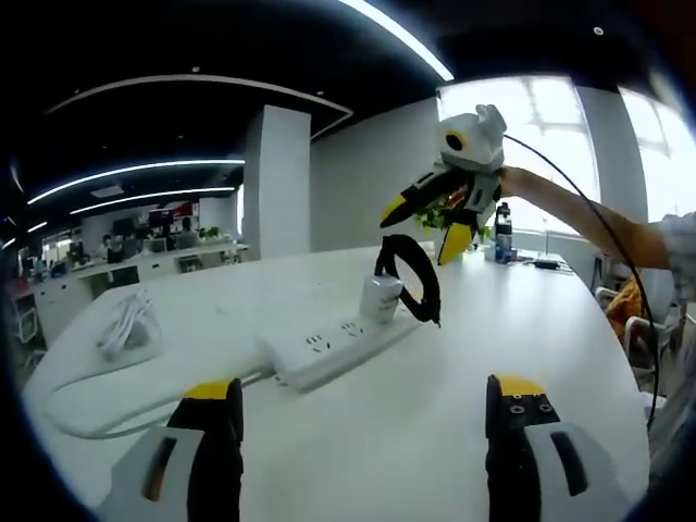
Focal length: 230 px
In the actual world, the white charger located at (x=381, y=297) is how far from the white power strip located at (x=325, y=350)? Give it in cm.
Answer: 8.5 centimetres
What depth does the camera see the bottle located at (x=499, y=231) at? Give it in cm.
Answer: 76.8 centimetres
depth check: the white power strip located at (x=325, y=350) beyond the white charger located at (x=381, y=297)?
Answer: No
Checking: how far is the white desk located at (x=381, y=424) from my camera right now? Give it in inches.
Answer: 5.4 inches
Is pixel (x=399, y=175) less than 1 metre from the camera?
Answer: No
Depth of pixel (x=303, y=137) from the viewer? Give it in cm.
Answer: 273.5 centimetres
